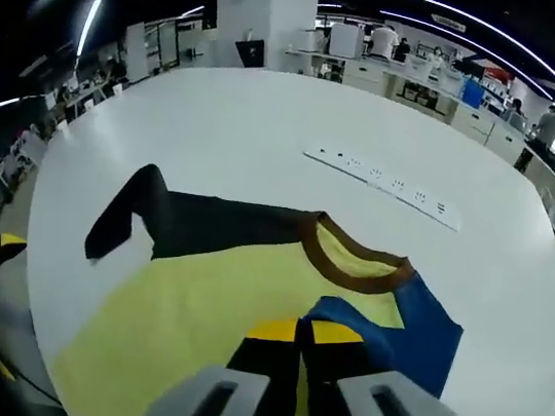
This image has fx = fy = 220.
- nearer to lens (point column 198, row 199 / point column 312, row 86): point column 198, row 199
- distance from camera to point column 384, row 177: 33.9 cm
- camera range to point column 346, row 45: 166.5 cm
